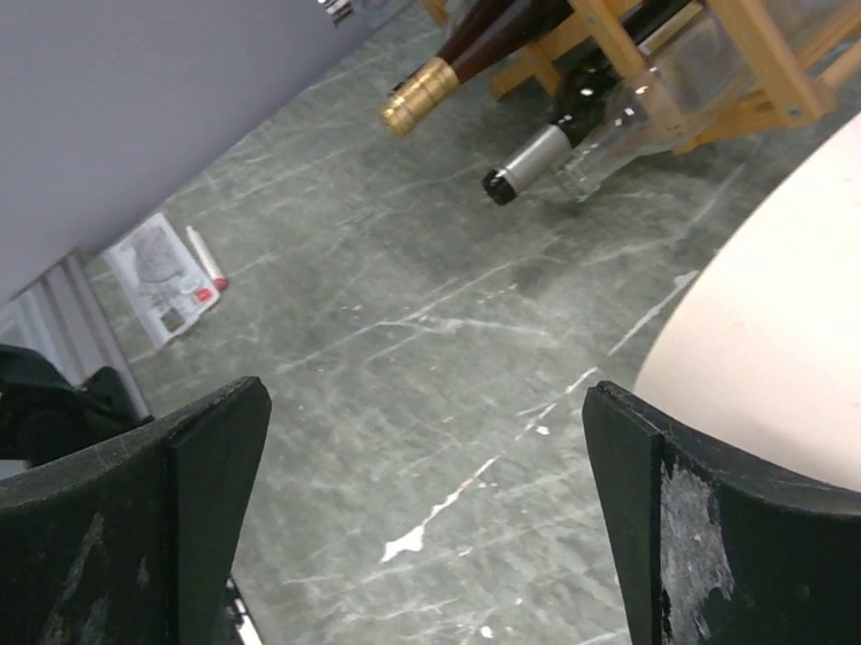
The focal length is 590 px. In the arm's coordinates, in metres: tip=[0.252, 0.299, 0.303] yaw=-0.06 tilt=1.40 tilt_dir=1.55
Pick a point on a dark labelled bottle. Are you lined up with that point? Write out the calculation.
Dark labelled bottle: at (589, 83)
Where the gripper would land if lowered vertically: (554, 556)
Gap right in the picture ≈ 0.069 m
Gap up in the picture ≈ 0.319 m
Picture right, in the arm's axes = (cos(yaw), sin(yaw)) = (cos(-0.06), sin(-0.06)) = (0.998, -0.060)
Picture up, in the arm's axes = (-sin(yaw), cos(yaw)) = (0.060, 0.998)
Move = gap right × picture right + gap up × picture up = 0.069 × (0.998, -0.060) + 0.319 × (0.060, 0.998) = (0.088, 0.314) m
New position = tip + move = (0.252, 0.299) + (0.088, 0.314) = (0.340, 0.613) m
Distance to move = √(0.088² + 0.314²) = 0.326 m
Lined up (within 0.02 m)? 0.326 ≥ 0.02, so no
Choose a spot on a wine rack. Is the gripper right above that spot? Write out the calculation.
Wine rack: at (791, 100)
Where the gripper would land if lowered vertically: (554, 556)
Gap right in the picture ≈ 0.165 m
Gap up in the picture ≈ 0.201 m
Picture right, in the arm's axes = (cos(yaw), sin(yaw)) = (cos(-0.06), sin(-0.06)) = (0.998, -0.060)
Picture up, in the arm's axes = (-sin(yaw), cos(yaw)) = (0.060, 0.998)
Move = gap right × picture right + gap up × picture up = 0.165 × (0.998, -0.060) + 0.201 × (0.060, 0.998) = (0.177, 0.191) m
New position = tip + move = (0.252, 0.299) + (0.177, 0.191) = (0.429, 0.490) m
Distance to move = √(0.177² + 0.191²) = 0.260 m
Lined up (within 0.02 m)? 0.260 ≥ 0.02, so no
